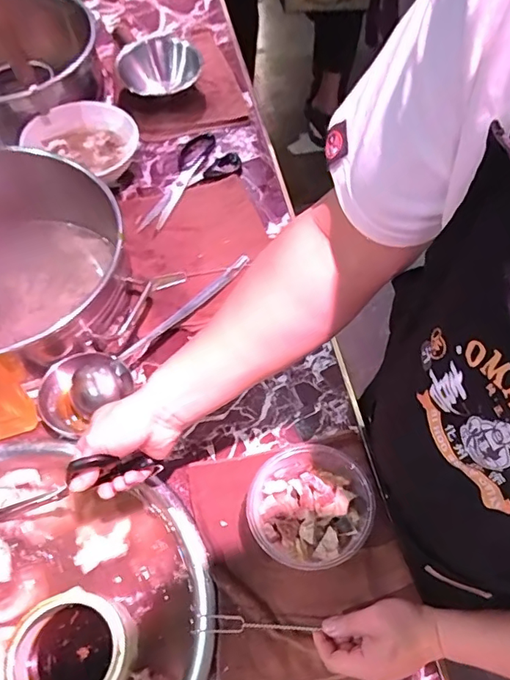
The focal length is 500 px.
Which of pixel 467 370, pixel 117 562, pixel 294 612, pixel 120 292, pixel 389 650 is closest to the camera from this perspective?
pixel 467 370

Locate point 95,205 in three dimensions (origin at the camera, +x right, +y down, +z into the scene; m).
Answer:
(-0.246, -0.201, 0.864)

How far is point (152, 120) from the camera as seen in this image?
979 millimetres

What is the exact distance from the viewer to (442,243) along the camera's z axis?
1.019 ft

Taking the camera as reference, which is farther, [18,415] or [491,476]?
[18,415]

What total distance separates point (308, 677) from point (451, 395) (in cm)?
37.0

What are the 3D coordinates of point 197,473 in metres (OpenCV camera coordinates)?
(-0.069, 0.169, 0.608)

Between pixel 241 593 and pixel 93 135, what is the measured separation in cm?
75.6

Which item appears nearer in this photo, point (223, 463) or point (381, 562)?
point (381, 562)

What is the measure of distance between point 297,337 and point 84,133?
63.1 cm

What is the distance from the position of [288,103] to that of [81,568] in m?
2.356

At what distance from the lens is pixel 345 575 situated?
53.4cm

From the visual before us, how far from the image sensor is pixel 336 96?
1.989 meters

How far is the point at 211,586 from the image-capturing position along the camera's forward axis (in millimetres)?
522

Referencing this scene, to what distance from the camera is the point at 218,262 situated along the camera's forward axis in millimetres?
809

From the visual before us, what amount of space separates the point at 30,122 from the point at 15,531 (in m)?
0.642

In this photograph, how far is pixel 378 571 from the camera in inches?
21.05

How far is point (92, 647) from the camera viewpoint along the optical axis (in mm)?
534

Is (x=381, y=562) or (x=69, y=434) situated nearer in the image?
(x=381, y=562)

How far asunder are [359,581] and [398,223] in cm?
39.7

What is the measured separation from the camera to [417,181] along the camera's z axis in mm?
326

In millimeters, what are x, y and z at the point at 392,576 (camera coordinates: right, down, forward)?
(160, 276, 528)

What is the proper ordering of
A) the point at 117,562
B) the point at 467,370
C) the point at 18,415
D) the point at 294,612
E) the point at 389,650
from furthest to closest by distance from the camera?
the point at 18,415
the point at 117,562
the point at 294,612
the point at 389,650
the point at 467,370
